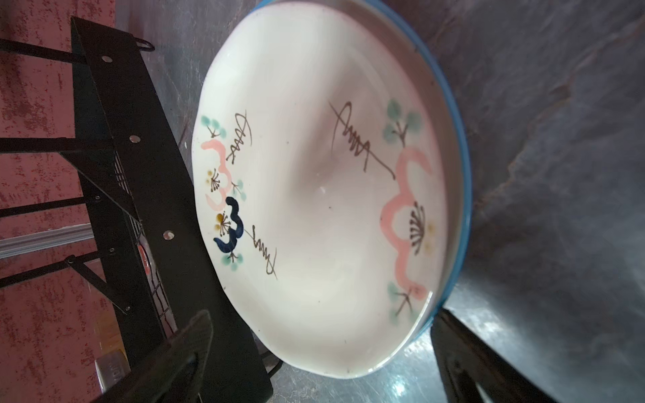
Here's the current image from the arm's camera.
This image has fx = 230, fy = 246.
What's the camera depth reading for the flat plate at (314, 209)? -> 13.7cm
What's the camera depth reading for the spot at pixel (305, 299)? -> 15.3cm
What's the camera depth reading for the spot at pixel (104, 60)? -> 22.9cm
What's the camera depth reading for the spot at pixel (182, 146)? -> 27.5cm
